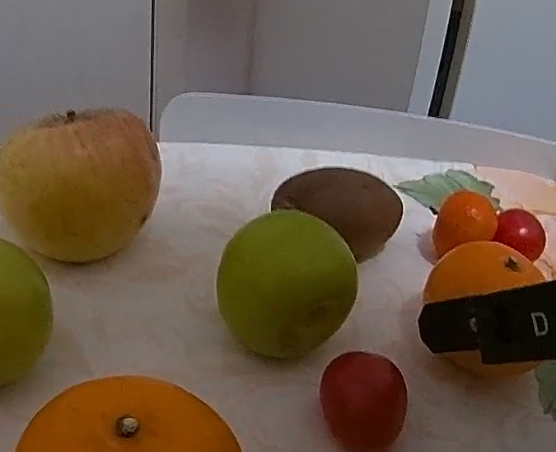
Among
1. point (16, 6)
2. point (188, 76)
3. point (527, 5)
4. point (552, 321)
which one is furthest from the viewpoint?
point (188, 76)

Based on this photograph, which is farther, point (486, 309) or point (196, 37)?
point (196, 37)

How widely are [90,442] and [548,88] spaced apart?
45.7 centimetres

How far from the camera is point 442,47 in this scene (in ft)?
1.449

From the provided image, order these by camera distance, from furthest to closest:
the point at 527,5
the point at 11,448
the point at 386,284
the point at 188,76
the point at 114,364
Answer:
the point at 188,76, the point at 527,5, the point at 386,284, the point at 114,364, the point at 11,448

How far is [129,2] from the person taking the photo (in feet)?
3.725

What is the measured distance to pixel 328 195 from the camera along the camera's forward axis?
0.920ft

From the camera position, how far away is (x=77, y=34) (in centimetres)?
115.1

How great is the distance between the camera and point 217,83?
126.1 centimetres

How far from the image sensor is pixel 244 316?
0.216 metres

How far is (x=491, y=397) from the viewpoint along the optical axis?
0.236 m

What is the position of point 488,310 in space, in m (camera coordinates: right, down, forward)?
(0.059, 0.021, 0.163)

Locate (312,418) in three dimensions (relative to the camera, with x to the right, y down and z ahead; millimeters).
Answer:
(14, 67, 211)

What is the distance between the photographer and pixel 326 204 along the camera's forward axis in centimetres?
27.7

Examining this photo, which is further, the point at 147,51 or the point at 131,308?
the point at 147,51

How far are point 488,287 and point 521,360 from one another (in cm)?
7.6

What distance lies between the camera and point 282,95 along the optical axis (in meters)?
0.931

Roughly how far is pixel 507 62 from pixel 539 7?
0.174 feet

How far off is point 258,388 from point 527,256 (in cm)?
17.9

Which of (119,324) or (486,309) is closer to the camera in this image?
(486,309)

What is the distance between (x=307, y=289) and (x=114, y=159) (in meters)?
0.092

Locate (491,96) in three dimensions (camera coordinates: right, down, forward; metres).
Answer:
(0.170, -0.105, 0.456)

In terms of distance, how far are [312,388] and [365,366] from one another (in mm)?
30
